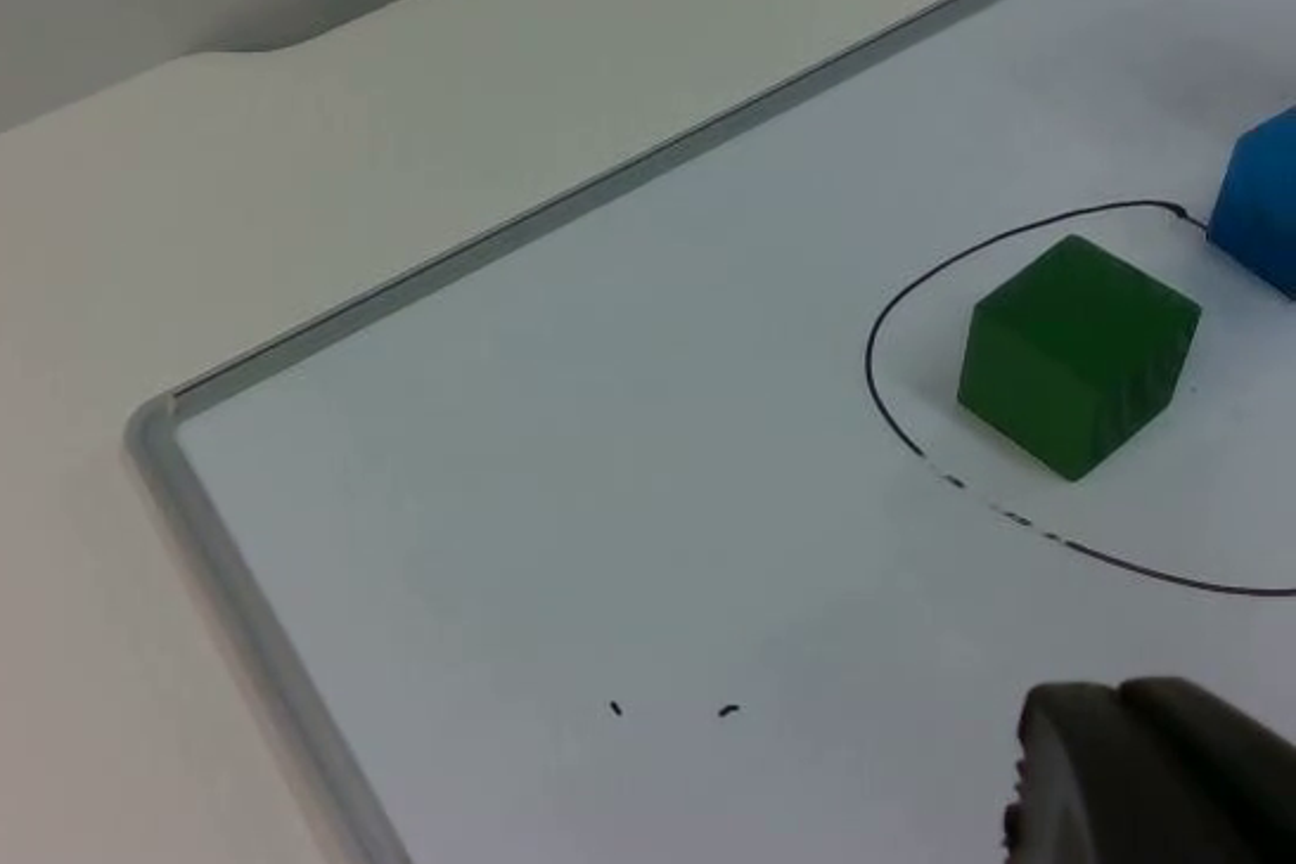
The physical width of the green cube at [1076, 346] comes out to 7.0 cm.
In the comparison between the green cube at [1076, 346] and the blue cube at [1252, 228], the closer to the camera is the green cube.
